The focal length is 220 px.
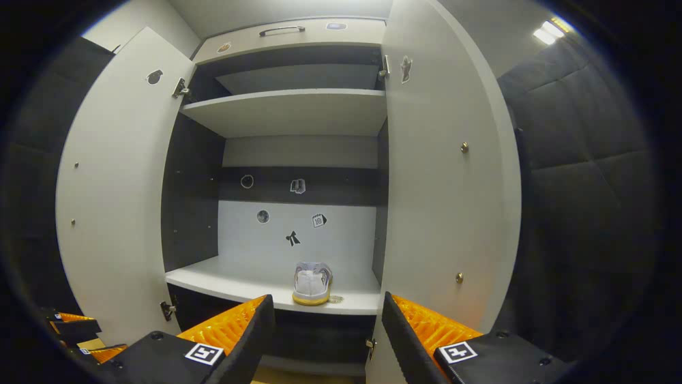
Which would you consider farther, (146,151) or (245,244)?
(245,244)

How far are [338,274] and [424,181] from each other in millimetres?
434

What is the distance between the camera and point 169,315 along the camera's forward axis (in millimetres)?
300

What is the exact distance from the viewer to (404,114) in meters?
0.275

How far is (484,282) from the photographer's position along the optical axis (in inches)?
3.69

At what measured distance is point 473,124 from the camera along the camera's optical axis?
0.386ft

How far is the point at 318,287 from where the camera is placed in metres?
0.334

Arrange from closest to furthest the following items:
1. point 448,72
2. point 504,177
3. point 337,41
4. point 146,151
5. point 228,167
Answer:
1. point 504,177
2. point 448,72
3. point 146,151
4. point 337,41
5. point 228,167

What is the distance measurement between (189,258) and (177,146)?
329mm

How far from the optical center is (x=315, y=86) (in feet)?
1.982

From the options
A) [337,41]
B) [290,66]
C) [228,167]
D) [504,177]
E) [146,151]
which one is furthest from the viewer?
[228,167]

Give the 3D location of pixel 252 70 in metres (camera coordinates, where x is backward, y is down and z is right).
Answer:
(-0.499, -0.403, -0.244)

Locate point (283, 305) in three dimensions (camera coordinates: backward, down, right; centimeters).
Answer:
(-32.5, 22.4, -9.9)

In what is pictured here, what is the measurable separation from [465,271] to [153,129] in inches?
22.05

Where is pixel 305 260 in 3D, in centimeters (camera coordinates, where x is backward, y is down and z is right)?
(-60.2, 22.7, -10.1)

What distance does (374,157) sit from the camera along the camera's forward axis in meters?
0.633

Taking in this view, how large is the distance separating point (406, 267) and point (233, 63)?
66.1cm

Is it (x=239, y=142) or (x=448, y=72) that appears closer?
(x=448, y=72)

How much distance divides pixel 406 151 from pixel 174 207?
50.6 centimetres

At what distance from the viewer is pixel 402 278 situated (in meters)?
0.240

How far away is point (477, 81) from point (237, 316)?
0.724ft

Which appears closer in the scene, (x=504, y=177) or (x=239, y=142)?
(x=504, y=177)

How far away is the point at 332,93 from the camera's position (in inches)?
15.70
